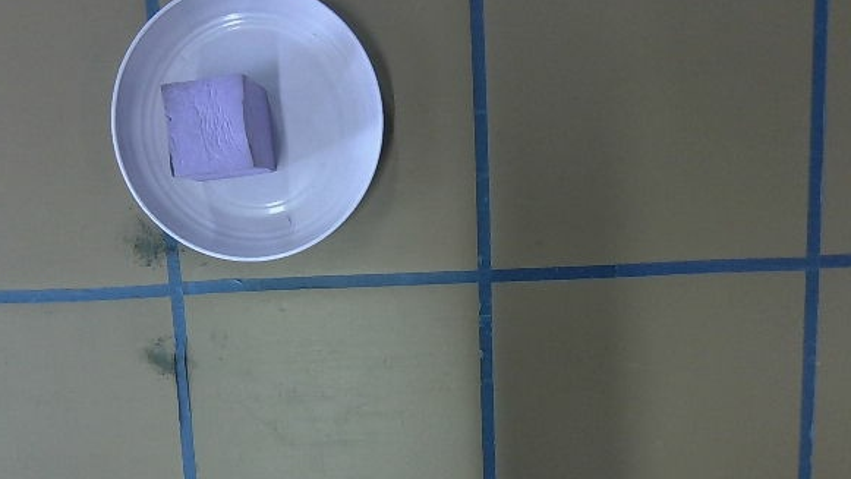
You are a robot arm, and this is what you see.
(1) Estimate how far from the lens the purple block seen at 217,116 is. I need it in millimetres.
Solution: ~452 millimetres
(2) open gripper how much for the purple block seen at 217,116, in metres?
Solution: ~0.074 metres
